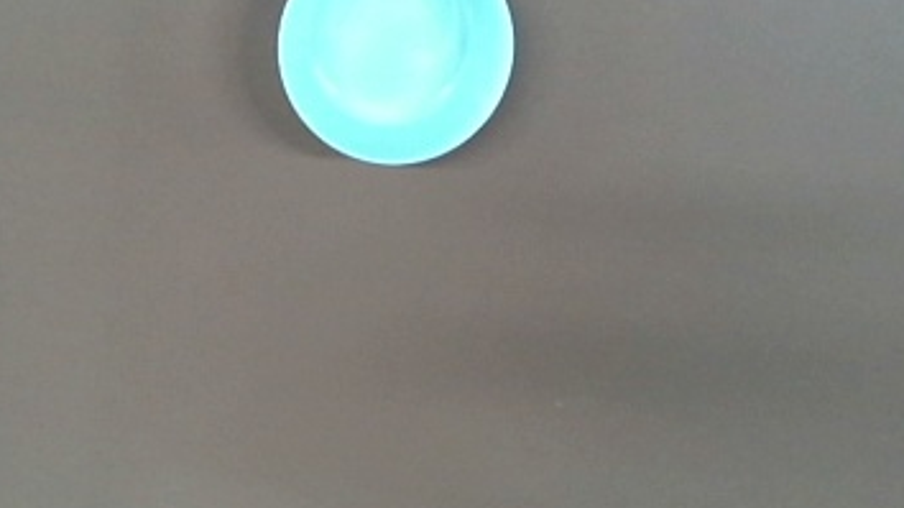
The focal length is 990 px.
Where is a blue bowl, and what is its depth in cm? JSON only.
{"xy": [399, 34], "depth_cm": 53.5}
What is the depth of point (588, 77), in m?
0.548
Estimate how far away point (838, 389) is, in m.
0.605
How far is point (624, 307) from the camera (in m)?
0.585
